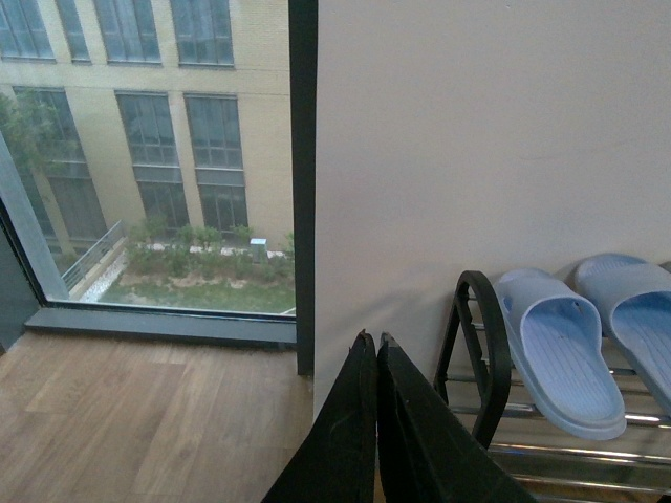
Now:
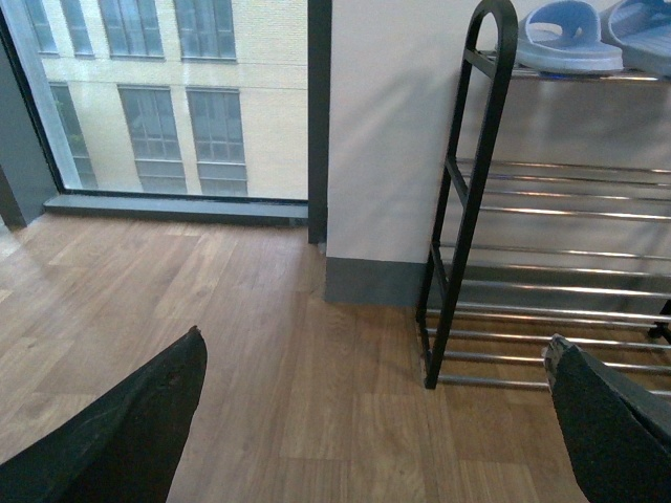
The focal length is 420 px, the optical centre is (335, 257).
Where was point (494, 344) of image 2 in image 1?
hidden
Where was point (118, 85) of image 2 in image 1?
[116, 91]
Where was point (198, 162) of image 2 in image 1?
[196, 168]
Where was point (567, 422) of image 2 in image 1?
on the gripper
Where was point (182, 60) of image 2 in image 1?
[180, 66]
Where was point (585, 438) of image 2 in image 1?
on the gripper
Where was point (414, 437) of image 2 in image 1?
hidden
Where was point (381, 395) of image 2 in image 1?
hidden
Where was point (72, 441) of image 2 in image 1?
on the gripper
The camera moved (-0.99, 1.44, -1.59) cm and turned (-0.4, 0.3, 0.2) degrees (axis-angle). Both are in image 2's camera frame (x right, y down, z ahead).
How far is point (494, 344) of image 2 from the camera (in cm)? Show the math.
In image 1: hidden, so can't triangulate
Estimated depth ≈ 79.4 cm
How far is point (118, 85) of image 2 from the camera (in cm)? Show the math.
In image 1: (116, 91)
Lens distortion: small
With the camera's turn undone = (116, 91) rotated by (0.4, -0.3, -0.2) degrees = (112, 88)
Disparity in x = 112 - 118 = -6 px, too small to triangulate
Estimated depth ≈ 124.2 cm
